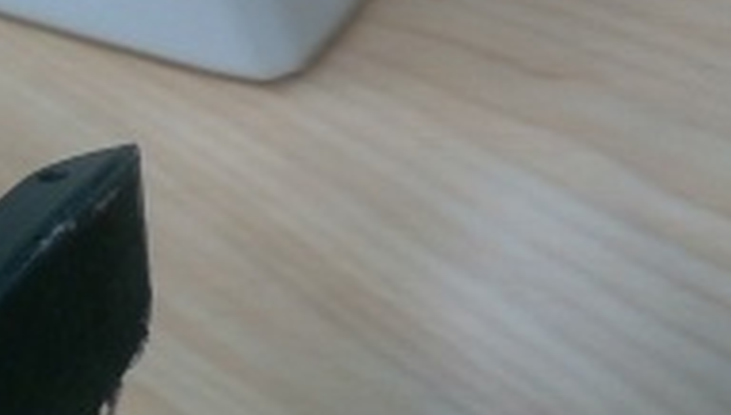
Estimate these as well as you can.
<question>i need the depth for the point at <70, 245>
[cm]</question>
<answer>About 7.8 cm</answer>
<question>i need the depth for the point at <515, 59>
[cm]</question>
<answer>About 21.2 cm</answer>
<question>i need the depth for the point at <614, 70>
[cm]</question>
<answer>About 20.3 cm</answer>
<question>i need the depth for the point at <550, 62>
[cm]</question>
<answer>About 20.9 cm</answer>
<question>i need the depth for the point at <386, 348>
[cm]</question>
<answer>About 17.3 cm</answer>
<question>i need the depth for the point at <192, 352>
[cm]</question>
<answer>About 18.1 cm</answer>
